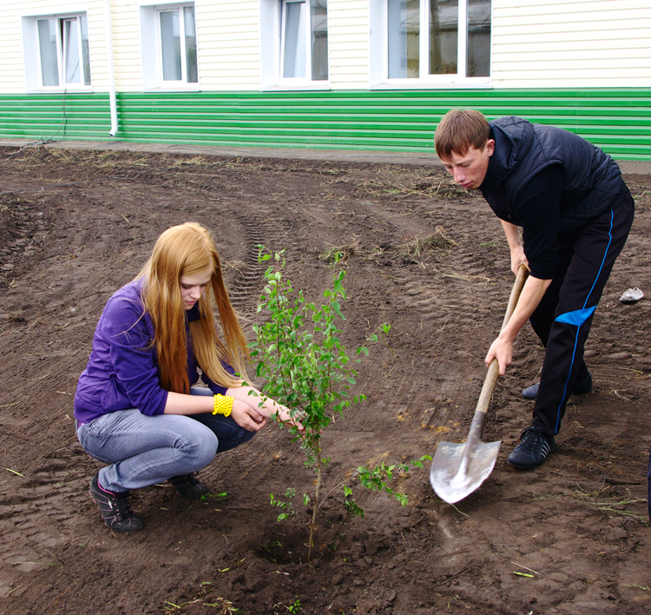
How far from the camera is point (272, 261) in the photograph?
6.17 meters

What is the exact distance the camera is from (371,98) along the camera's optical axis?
11.2 meters

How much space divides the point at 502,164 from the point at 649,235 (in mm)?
4115

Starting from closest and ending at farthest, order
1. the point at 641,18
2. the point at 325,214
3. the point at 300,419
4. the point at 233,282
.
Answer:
the point at 300,419
the point at 233,282
the point at 325,214
the point at 641,18

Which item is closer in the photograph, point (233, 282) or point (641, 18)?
point (233, 282)

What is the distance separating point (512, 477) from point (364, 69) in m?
9.53

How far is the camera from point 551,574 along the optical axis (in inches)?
93.3

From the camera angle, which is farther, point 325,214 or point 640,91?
point 640,91

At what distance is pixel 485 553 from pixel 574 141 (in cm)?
197

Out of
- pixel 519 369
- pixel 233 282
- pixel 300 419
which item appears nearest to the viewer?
pixel 300 419

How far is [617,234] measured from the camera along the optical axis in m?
3.02

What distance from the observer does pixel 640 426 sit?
3.40m

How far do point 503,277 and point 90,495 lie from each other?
3856 millimetres

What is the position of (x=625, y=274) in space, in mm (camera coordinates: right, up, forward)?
(2611, 283, 5332)

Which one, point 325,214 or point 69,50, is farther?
point 69,50

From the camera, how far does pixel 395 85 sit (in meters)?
11.1

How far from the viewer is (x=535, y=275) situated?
2912mm

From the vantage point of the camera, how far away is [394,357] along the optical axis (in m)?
4.33

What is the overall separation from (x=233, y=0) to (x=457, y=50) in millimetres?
4614

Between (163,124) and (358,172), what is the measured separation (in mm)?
5775

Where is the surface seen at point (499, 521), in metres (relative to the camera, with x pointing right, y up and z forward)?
(0.77, -0.95, 2.71)

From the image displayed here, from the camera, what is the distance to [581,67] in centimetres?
931

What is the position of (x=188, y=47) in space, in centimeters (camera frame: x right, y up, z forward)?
(-298, 566, 1333)
